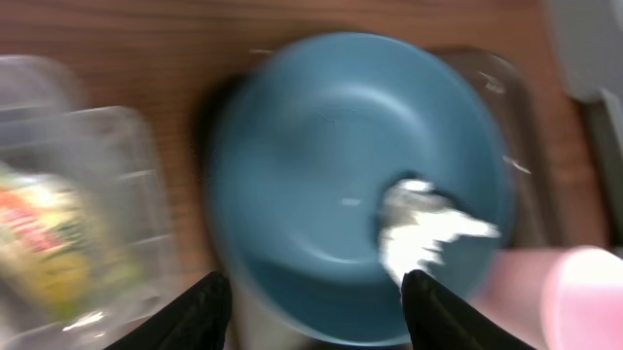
Query: Which direction in the camera image, right or left, would you advise sending the gripper so it ends up farther from the pink cup?
Result: Left
Query: With x increasing rightward, is the step dx from the pink cup to the image centre positive?
Result: No
